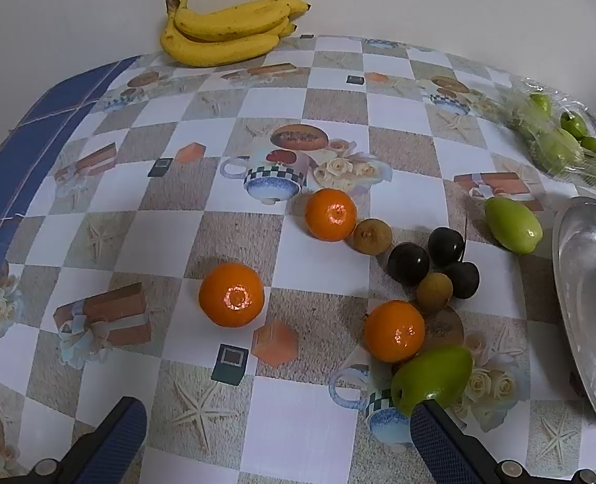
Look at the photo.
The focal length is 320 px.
Tell me how much more distant the point at (72,187) is than the point at (79,256).

approximately 5.0 centimetres

If I'm looking through this camera, how far away is the point at (231,155)?

approximately 28.8 centimetres

Okay, the point at (426,172) versus the point at (340,95): which one's closer to the camera?

the point at (426,172)

Camera distance of the point at (97,286)?

approximately 22.4 centimetres

Estimate the camera's range to the point at (104,177).

approximately 29.2 centimetres

How far are the point at (426,172) and the point at (97,286) from each other?

approximately 30.1 centimetres

Distance of the point at (104,177) relative to the point at (340,95)?

approximately 27.0 centimetres

